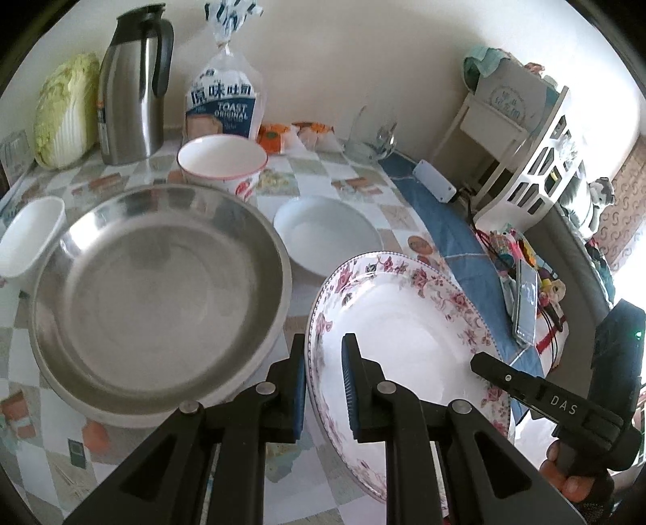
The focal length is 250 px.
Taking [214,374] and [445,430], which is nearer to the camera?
[445,430]

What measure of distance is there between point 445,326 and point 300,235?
174 mm

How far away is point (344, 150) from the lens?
48.0cm

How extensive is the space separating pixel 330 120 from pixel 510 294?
562 mm

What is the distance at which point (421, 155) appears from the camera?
657mm

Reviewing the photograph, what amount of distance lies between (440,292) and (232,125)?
1.236 feet

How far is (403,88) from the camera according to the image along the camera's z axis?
46.5cm

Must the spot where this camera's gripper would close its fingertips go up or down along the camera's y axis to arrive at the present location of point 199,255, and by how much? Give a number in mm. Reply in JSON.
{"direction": "up", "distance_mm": 56}

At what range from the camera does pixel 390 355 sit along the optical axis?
0.529 ft

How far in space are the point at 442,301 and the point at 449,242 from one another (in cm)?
28.1

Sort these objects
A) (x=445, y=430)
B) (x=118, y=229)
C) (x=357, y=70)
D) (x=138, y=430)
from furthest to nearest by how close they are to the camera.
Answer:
(x=357, y=70), (x=118, y=229), (x=138, y=430), (x=445, y=430)

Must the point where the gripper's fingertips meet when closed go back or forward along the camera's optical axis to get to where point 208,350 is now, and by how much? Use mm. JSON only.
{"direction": "forward", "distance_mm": 35}

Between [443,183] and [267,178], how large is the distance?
404mm

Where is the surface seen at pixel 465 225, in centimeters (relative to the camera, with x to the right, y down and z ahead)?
(33.4, -11.9, 49.7)

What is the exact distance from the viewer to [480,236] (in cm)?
48.3

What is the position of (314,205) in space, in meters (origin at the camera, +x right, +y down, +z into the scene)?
(-0.008, -0.081, 0.271)

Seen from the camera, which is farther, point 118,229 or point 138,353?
point 118,229

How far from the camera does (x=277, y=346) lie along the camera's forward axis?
21.4 cm

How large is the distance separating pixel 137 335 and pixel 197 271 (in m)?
0.079

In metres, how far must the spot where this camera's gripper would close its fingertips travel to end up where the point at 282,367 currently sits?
0.041

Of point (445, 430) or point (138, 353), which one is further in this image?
point (138, 353)

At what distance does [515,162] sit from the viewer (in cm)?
42.2

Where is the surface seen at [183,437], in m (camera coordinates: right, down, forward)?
(-0.039, 0.045, 0.051)

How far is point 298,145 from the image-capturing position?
0.399 m

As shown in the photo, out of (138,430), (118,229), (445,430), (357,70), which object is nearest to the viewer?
(445,430)

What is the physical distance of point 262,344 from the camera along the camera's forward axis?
0.145 m

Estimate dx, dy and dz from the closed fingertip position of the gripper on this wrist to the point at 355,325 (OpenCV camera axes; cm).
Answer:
(2.2, -0.3, 2.9)
